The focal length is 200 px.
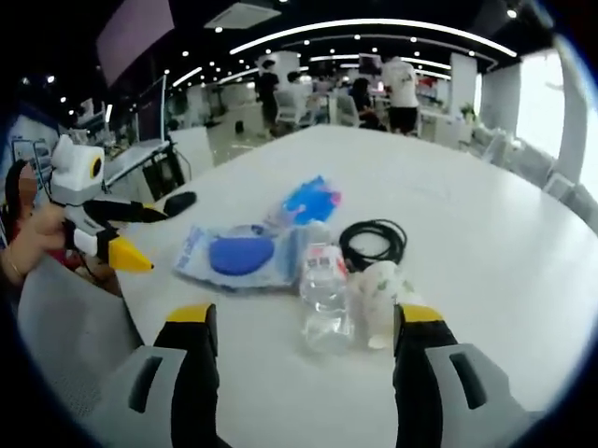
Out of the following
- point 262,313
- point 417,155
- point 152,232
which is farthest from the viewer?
point 417,155

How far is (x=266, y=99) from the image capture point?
9.693 feet

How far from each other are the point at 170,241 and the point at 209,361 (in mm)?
353

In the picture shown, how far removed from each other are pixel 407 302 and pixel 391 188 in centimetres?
34.3

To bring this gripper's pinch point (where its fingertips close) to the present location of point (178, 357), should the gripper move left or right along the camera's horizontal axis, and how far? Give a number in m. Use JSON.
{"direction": "left", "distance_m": 0.062}

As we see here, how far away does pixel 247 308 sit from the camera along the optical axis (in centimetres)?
22.5

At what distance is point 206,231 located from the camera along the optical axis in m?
0.331

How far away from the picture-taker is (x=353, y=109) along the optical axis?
2.090 metres

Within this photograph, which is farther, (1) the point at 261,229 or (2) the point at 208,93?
(2) the point at 208,93

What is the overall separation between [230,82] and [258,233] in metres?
5.539

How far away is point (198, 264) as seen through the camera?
27.5cm

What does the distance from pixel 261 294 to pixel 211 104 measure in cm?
553.8

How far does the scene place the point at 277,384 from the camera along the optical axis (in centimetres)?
14.8

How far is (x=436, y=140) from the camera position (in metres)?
2.221

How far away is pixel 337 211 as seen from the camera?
0.375 metres

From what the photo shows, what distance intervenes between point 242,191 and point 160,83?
19.80 inches

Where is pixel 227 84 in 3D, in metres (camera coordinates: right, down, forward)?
(-1.986, -3.579, 4.051)

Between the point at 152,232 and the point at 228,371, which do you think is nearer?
the point at 228,371

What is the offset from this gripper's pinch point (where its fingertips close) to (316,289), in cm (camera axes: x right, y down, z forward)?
(0.2, 1.5, 6.3)

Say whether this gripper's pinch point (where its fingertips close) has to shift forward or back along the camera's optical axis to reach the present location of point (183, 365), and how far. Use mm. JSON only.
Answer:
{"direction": "back", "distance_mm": 77}

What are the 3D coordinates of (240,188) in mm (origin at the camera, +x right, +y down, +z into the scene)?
(-159, -82, 485)

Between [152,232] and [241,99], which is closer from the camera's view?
[152,232]

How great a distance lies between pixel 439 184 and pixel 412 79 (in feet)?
7.394

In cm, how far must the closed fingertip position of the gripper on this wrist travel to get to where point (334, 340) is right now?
7.1

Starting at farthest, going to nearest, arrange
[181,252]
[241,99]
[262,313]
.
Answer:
[241,99] → [181,252] → [262,313]

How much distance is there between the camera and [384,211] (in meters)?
0.365

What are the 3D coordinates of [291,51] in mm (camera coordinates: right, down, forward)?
(-303, -4279, 3677)
